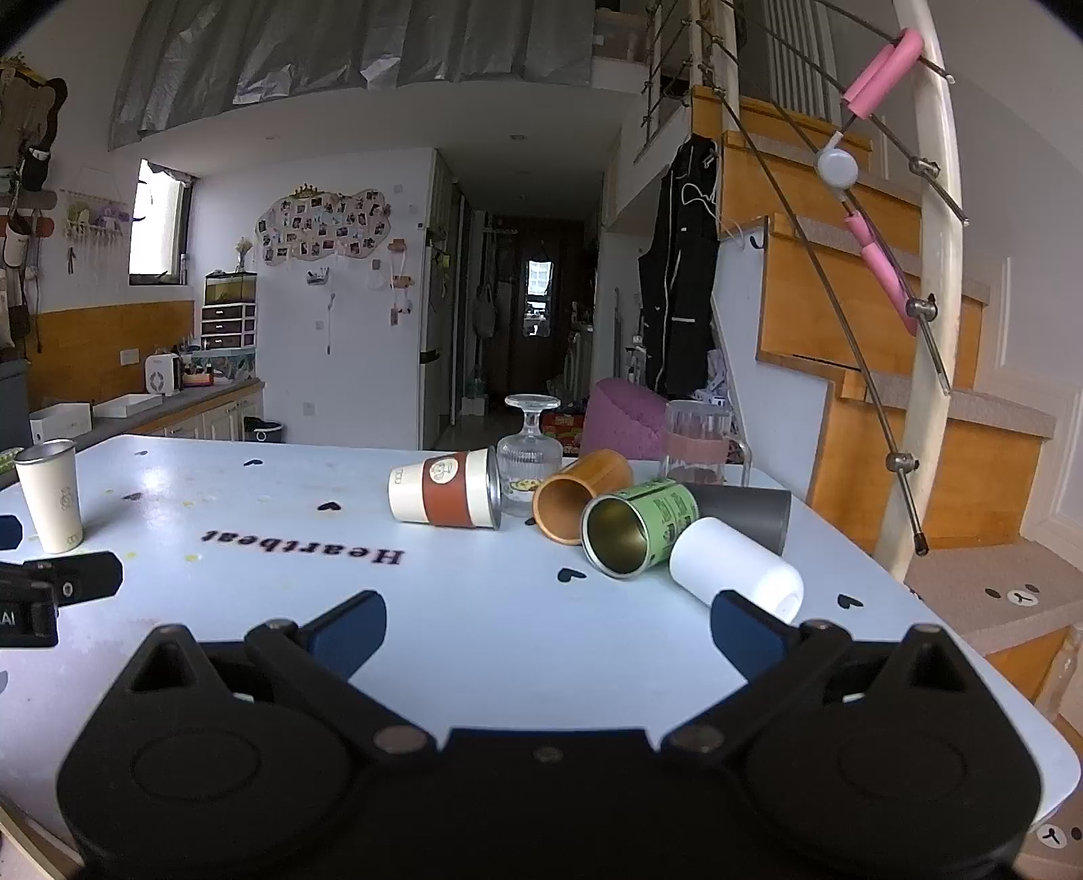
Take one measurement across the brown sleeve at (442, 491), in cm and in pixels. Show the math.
Real size: about 4.2 cm
Opposite edges: (422, 493), (466, 489)
Size in pixels = sqrt((466 - 422)^2 + (493 - 489)^2) = 44 px
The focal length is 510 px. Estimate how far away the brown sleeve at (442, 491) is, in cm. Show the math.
Depth = focal length * real size / size in pixels = 510 * 4.2 / 44 = 48.7 cm
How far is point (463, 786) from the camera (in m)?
0.047
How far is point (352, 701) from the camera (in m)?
0.061
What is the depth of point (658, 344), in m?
1.227
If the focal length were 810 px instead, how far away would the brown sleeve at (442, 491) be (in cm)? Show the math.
Depth = focal length * real size / size in pixels = 810 * 4.2 / 44 = 77.3 cm
